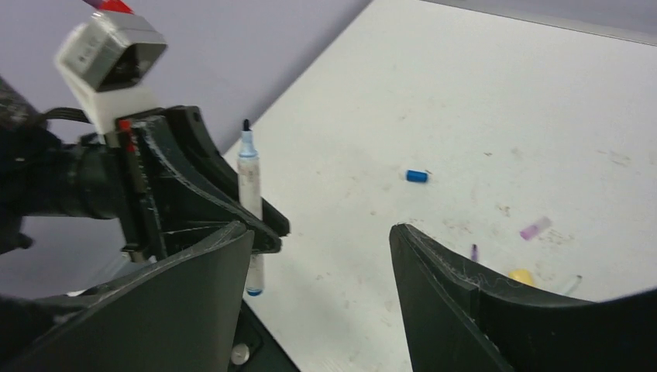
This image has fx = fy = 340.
**If the blue cap at pixel x=417, y=175 got shoved toward the pen at pixel x=250, y=182, would it move to the right from the camera's view?**
No

**In the camera view, does sliding the blue cap at pixel x=417, y=175 toward the pen at pixel x=250, y=182 mean moving it left or right?**
Left

